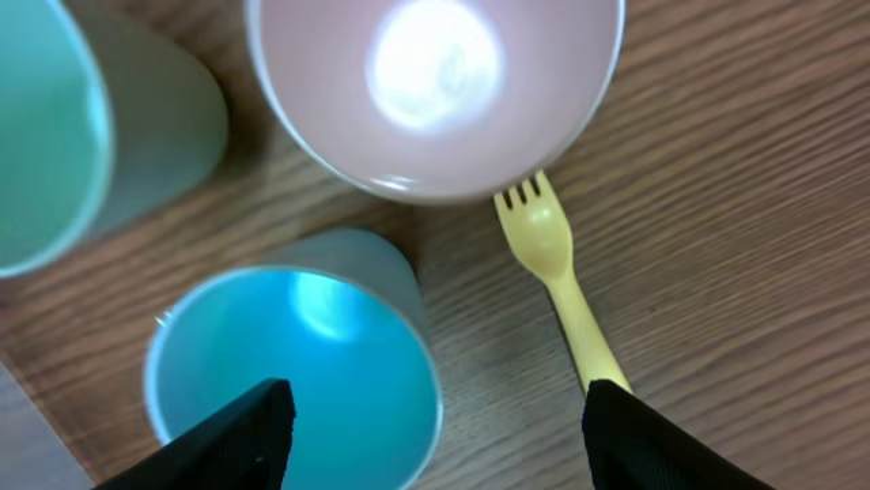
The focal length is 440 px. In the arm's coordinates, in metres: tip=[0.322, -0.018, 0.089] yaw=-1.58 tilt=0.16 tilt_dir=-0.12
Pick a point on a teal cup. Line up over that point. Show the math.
Teal cup: at (113, 109)
Where the gripper would land: (428, 261)
Error right in the image ≈ -0.071 m
Error up in the image ≈ 0.061 m
Image right, in the arm's axes = (cos(yaw), sin(yaw)) = (cos(-1.58), sin(-1.58)) = (-0.009, -1.000)
Image up, in the arm's axes = (-sin(yaw), cos(yaw)) = (1.000, -0.009)
Move = error right * image right + error up * image up = -0.071 * (-0.009, -1.000) + 0.061 * (1.000, -0.009) = (0.062, 0.070) m
Goal = tip + move = (0.322, -0.018) + (0.062, 0.070) = (0.384, 0.052) m
Length of the move = sqrt(0.062^2 + 0.070^2) = 0.094 m
Lined up before the move (within 0.02 m)? 0.094 >= 0.02, so no
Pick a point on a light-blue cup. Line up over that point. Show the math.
Light-blue cup: at (309, 320)
Where the gripper would land: (428, 261)
Error right in the image ≈ -0.053 m
Error up in the image ≈ -0.026 m
Image right, in the arm's axes = (cos(yaw), sin(yaw)) = (cos(-1.58), sin(-1.58)) = (-0.009, -1.000)
Image up, in the arm's axes = (-sin(yaw), cos(yaw)) = (1.000, -0.009)
Move = error right * image right + error up * image up = -0.053 * (-0.009, -1.000) + (-0.026) * (1.000, -0.009) = (-0.026, 0.053) m
Goal = tip + move = (0.322, -0.018) + (-0.026, 0.053) = (0.296, 0.035) m
Length of the move = sqrt((-0.026)^2 + 0.053^2) = 0.059 m
Lined up before the move (within 0.02 m)? 0.059 >= 0.02, so no
